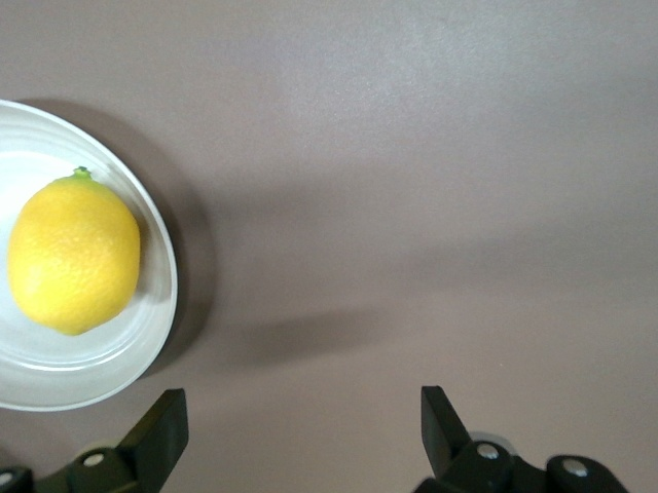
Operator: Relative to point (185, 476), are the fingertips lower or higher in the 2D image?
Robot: higher
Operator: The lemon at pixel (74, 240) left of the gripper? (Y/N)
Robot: Y
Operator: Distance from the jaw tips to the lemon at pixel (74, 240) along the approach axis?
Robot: 0.04 m
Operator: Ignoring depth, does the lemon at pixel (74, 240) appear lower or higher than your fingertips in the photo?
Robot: higher
